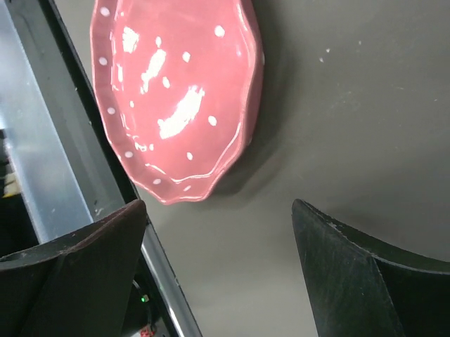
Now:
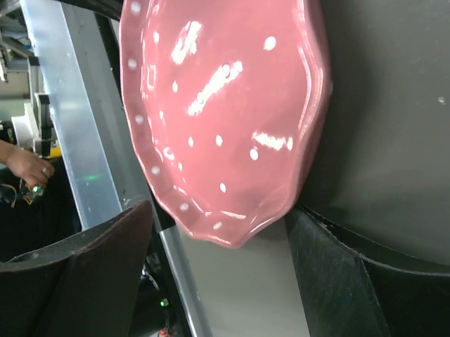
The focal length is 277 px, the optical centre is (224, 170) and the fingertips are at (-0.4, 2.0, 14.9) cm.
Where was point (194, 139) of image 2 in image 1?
[162, 119]
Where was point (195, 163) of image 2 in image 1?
[165, 141]
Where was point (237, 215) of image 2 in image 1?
[203, 175]
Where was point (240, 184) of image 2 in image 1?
[204, 149]
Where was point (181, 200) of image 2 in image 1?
[153, 176]
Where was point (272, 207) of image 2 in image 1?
[229, 155]
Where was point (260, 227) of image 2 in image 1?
[221, 174]
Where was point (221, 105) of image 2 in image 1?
[184, 84]
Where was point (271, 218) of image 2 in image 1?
[229, 163]
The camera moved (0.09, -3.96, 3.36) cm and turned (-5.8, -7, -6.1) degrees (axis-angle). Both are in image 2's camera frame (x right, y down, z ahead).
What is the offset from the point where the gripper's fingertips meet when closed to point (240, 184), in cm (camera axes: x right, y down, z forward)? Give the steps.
Match in image 1: (204, 149)
Lens distortion: small
With the camera's turn undone = (204, 149) rotated by (5.8, 7, 6.1) degrees = (242, 120)
Shift in y = 120 - 184 = -64 px
Pixels from centre = 120 - 170 = -50 px
Depth = (focal length × move down - pixels from centre × move ahead) / shift = (277 × (-3.96) - (-50) × 3.36) / (-64) = (-1096.92 - (-168)) / (-64) = -928.92 / (-64) = 14.5 cm
Right of the camera = (x - centre x) × depth / focal length = (240 - 224) × 14.5 / 277 = 0.8 cm
Down from the camera = (y - centre y) × depth / focal length = (184 - 170) × 14.5 / 277 = 0.7 cm
From the fingertips = (right, down, depth) - fingertips = (0.8, 0.7, 14.5) - (-0.4, 2.0, 14.9) = (1.2, -1.3, -0.4) cm
If I closed now, would that point be between the fingertips? maybe
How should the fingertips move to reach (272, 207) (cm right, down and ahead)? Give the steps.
Match in image 1: (229, 155)
Lens distortion: small
With the camera's turn undone = (229, 155) rotated by (5.8, 7, 6.1) degrees = (266, 129)
Shift in y = 129 - 207 = -78 px
Pixels from centre = 129 - 170 = -41 px
Depth = (focal length × move down - pixels from centre × move ahead) / shift = (277 × (-3.96) - (-41) × 3.36) / (-78) = (-1096.92 - (-137.76)) / (-78) = -959.16 / (-78) = 12.3 cm
Right of the camera = (x - centre x) × depth / focal length = (272 - 224) × 12.3 / 277 = 2.1 cm
Down from the camera = (y - centre y) × depth / focal length = (207 - 170) × 12.3 / 277 = 1.6 cm
From the fingertips = (right, down, depth) - fingertips = (2.1, 1.6, 12.3) - (-0.4, 2.0, 14.9) = (2.5, -0.4, -2.6) cm
If I closed now, would that point be between the fingertips? no
